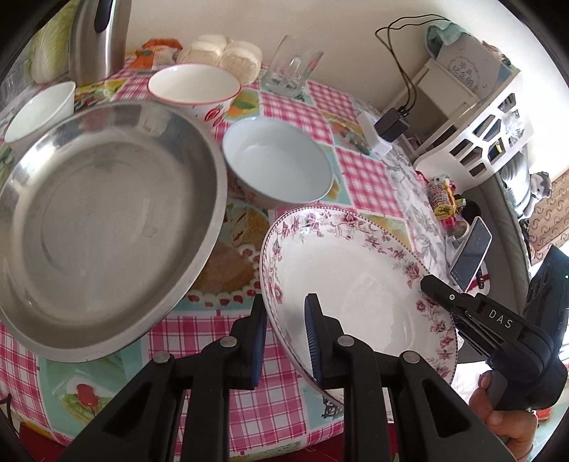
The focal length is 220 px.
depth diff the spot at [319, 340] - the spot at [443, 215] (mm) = -343
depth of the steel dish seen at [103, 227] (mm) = 125
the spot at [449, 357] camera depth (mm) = 125
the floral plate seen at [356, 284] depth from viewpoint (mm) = 174
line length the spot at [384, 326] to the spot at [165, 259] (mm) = 181
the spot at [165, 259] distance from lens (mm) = 136
